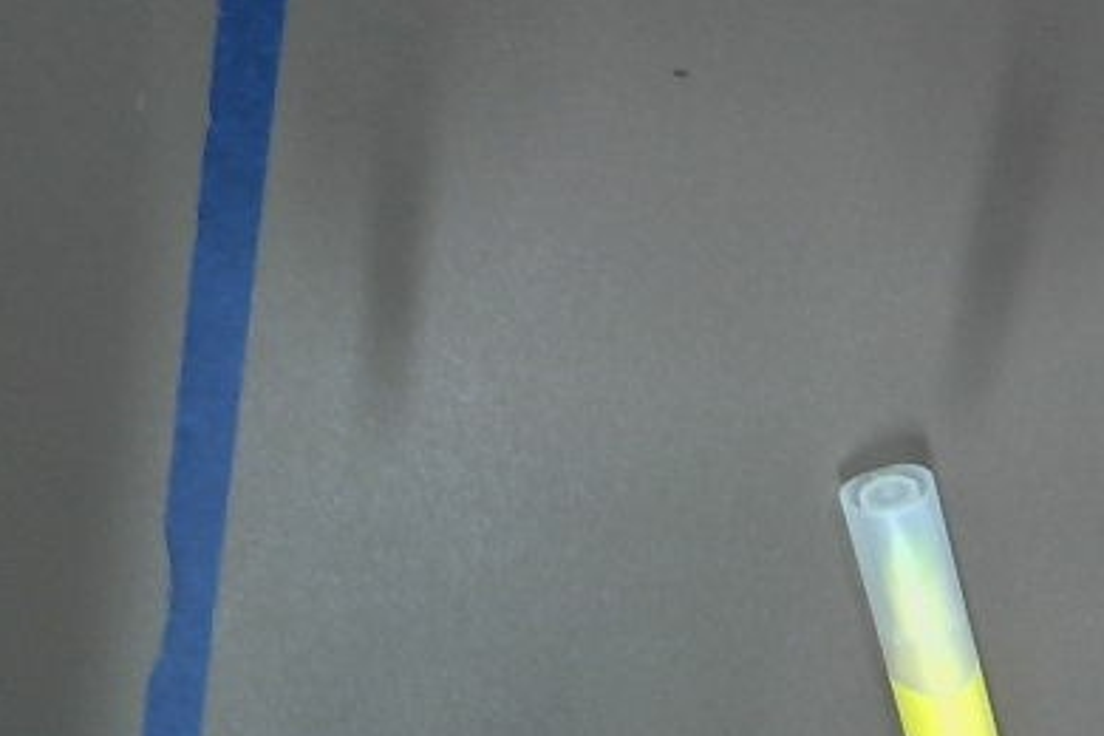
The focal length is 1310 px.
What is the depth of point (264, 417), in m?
0.22
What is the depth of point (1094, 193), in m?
0.21
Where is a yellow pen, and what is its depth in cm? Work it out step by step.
Position in the image: (895, 533)
Endpoints: (895, 700), (983, 679)
Span in pixels = sqrt((983 - 895)^2 + (700 - 679)^2) = 90 px
Real span: about 1.6 cm
Depth = focal length * real span / span in pixels = 1310 * 1.6 / 90 = 23.3 cm
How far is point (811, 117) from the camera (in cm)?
20.8
